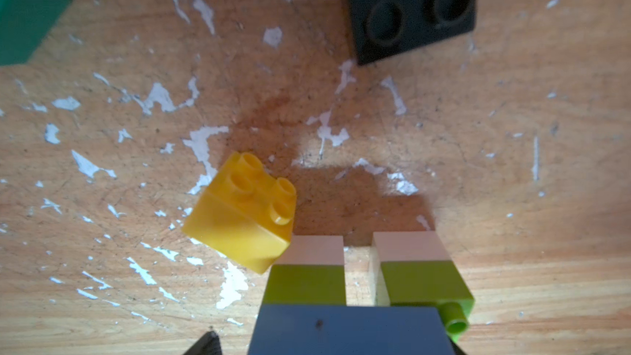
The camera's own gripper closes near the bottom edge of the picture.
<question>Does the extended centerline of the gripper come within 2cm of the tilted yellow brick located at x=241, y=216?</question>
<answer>nope</answer>
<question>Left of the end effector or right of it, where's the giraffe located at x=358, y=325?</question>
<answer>right</answer>
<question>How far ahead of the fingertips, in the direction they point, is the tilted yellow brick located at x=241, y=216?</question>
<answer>about 7mm</answer>
